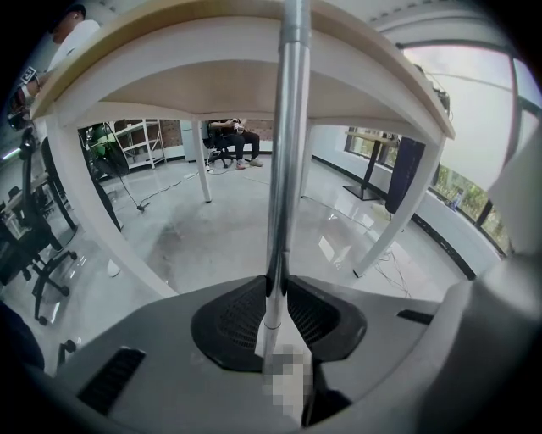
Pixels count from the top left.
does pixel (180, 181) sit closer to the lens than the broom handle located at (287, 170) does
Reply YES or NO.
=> NO
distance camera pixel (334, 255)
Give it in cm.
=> It's 69.6 cm away.
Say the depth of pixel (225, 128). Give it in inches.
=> Approximately 64.8 in.
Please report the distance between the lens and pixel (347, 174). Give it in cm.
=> Its depth is about 212.9 cm.
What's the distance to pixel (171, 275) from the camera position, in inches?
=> It's 19.7 in away.
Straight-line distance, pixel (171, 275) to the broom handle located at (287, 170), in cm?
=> Approximately 73.8 cm.
